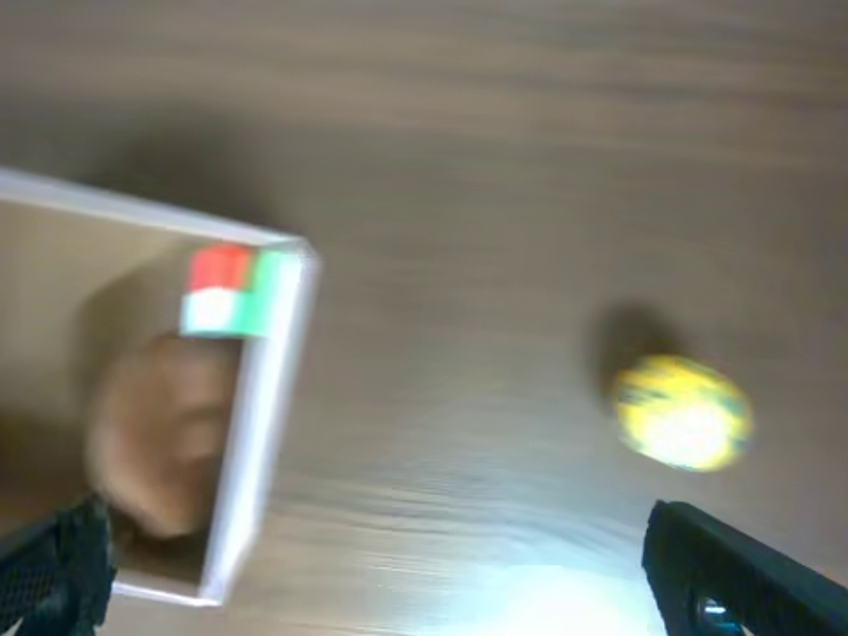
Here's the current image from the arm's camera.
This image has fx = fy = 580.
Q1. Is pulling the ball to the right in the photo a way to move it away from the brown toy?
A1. Yes.

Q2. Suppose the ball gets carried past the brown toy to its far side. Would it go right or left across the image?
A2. Left.

